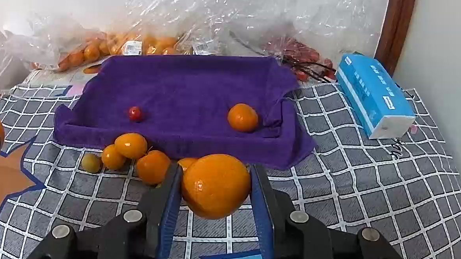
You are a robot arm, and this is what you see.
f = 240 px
Which of the two, the smaller orange at x=242, y=117 or the blue tissue pack, is wider in reality? the blue tissue pack
Would moving the small red fruit at x=136, y=116 left or right bring it to the horizontal centre of the image? right
To reach the smaller orange at x=242, y=117, which way would the blue tissue pack need to slide across the image, right or left? left
